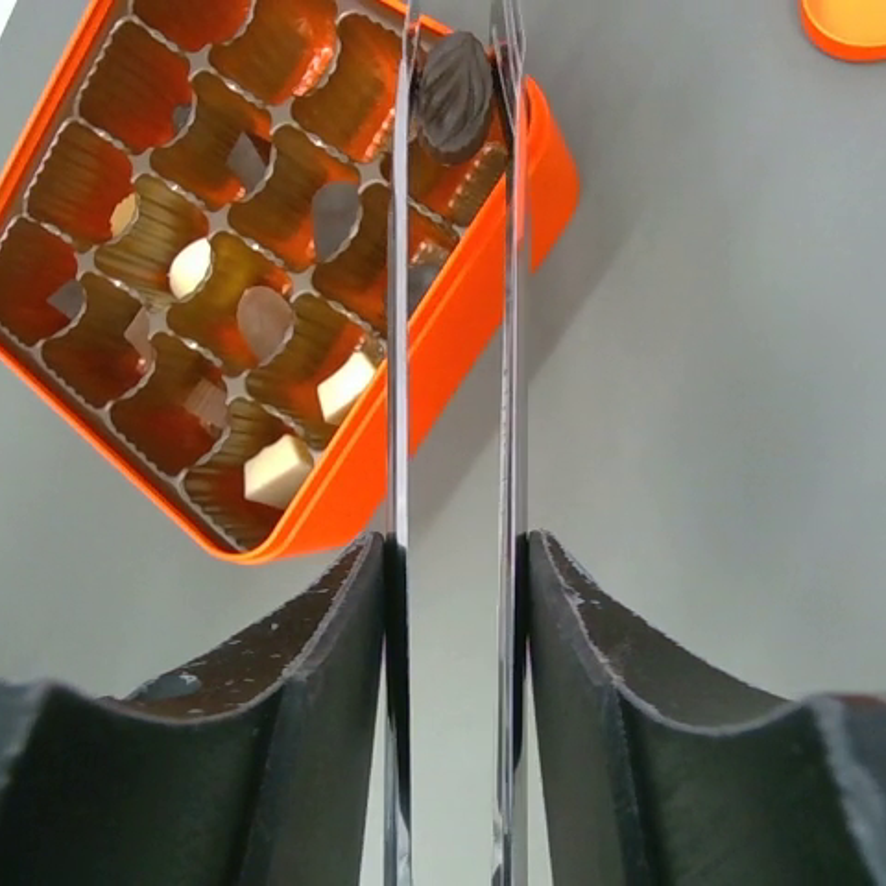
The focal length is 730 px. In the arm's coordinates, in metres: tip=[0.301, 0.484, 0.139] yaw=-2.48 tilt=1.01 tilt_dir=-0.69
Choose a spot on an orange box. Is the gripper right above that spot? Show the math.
Orange box: pixel (59, 285)
Where the gripper would land: (566, 536)
Error right in the picture ~ -0.211 m
Error up in the picture ~ 0.103 m
Picture right, in the arm's axes = (cos(yaw), sin(yaw)) = (cos(-2.48), sin(-2.48)) = (-0.789, -0.614)
Picture up, in the arm's axes = (-sin(yaw), cos(yaw)) = (0.614, -0.789)
Move = error right * picture right + error up * picture up = -0.211 * (-0.789, -0.614) + 0.103 * (0.614, -0.789) = (0.230, 0.048) m
New position = tip + move = (0.301, 0.484) + (0.230, 0.048) = (0.531, 0.532) m
Distance to move = sqrt(0.230**2 + 0.048**2) = 0.235 m
Lined up (within 0.02 m)? 0.235 >= 0.02, so no
